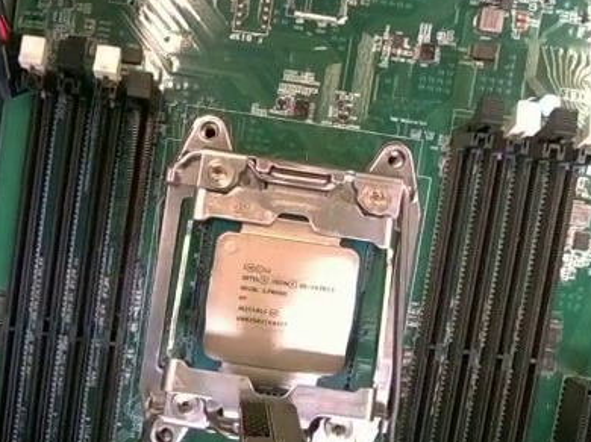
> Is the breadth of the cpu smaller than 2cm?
no
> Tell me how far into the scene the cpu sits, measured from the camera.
17.4cm
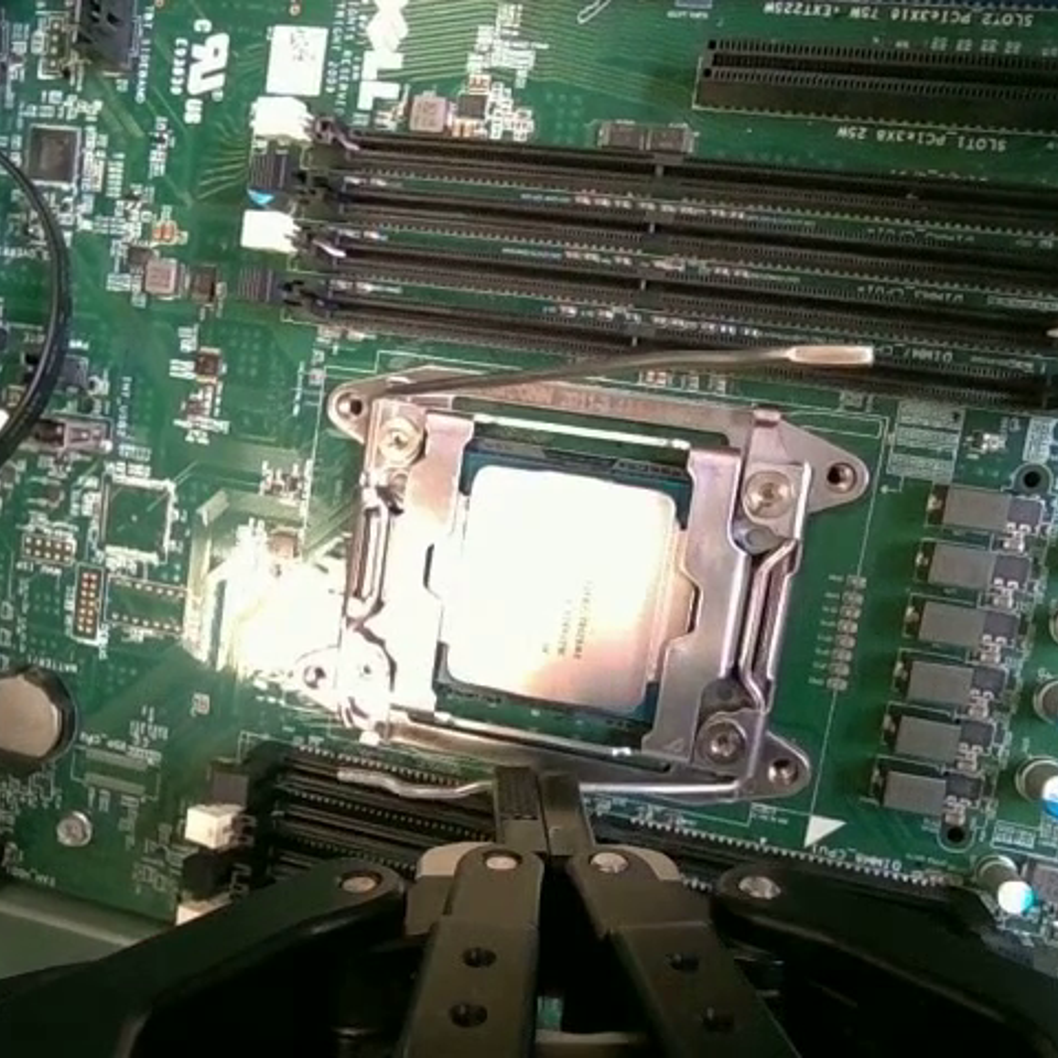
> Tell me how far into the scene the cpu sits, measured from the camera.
16.2cm
